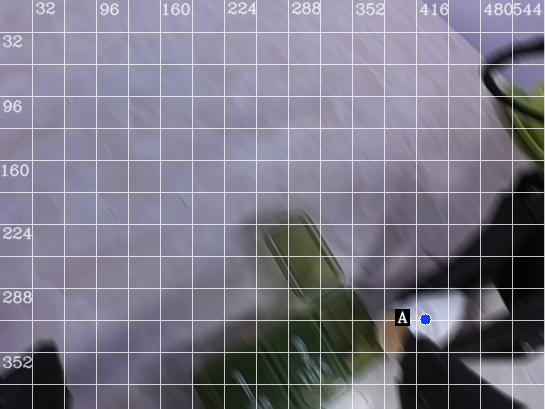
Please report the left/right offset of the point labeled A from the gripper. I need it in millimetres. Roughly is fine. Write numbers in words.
Eighty-five millimetres to the right.
